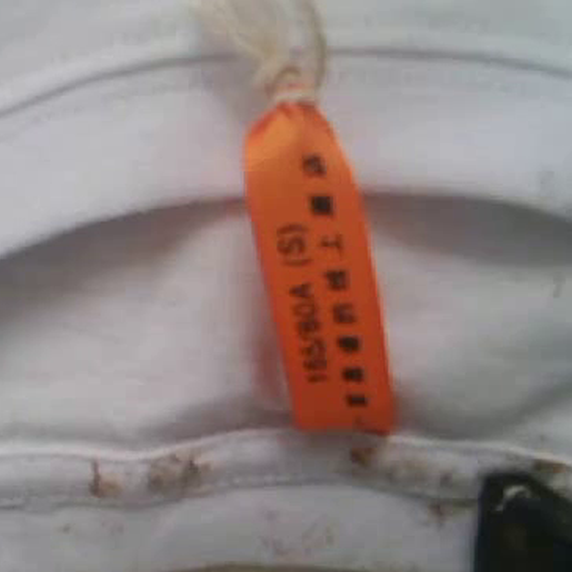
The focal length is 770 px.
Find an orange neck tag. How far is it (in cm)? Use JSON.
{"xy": [304, 195], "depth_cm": 8.8}
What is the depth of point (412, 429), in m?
0.112
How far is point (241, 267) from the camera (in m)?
0.101
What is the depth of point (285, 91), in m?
0.087
